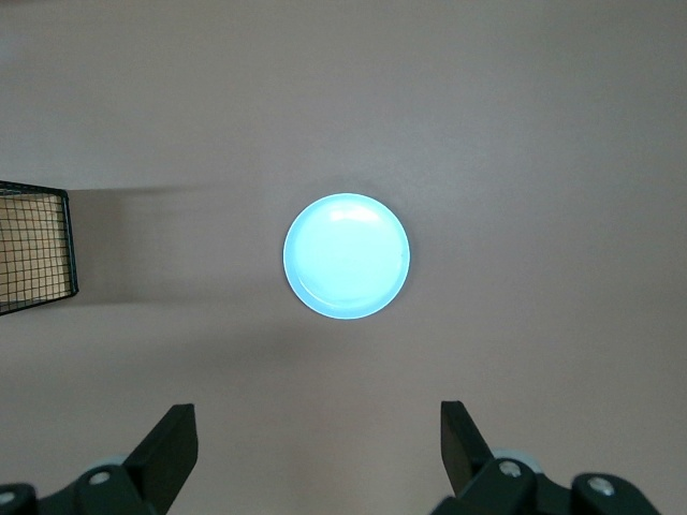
* **camera-to-point [421, 138] distance:** 60.5 centimeters
* **camera-to-point [92, 291] distance:** 62.3 centimeters
* **camera-to-point [579, 299] distance:** 62.8 centimeters
* **camera-to-point [625, 214] distance:** 61.7 centimeters
* **camera-to-point [194, 42] distance:** 59.1 centimeters
